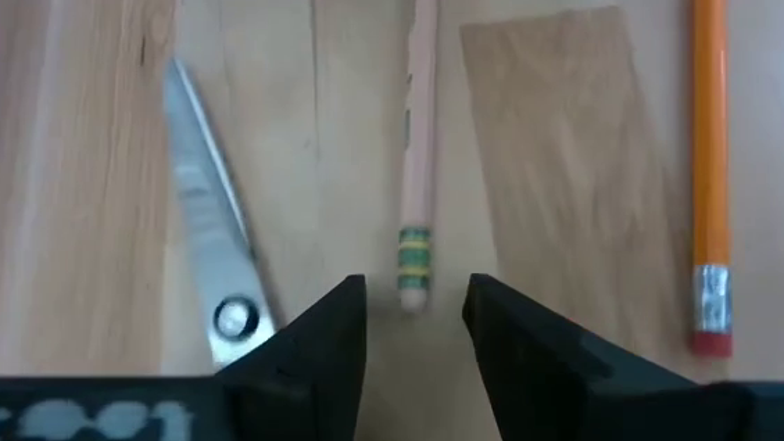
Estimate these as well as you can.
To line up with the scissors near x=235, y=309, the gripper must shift left.
